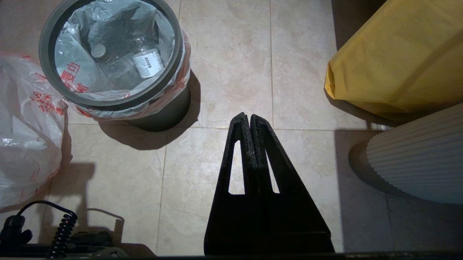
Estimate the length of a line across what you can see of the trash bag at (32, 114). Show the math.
Actual size ≈ 36.3 cm
Endpoints: (32, 61), (32, 195)
Apparent size = 195 − 61 = 134 px
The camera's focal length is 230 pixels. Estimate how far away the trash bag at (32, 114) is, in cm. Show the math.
Distance = focal length × actual size ÷ apparent size = 230 × 36.3 ÷ 134 = 62.3 cm
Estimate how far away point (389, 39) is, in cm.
45.4
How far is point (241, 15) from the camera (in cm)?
76.7
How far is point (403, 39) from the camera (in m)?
0.432
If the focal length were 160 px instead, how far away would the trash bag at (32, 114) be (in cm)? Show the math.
Distance = focal length × actual size ÷ apparent size = 160 × 36.3 ÷ 134 = 43.3 cm
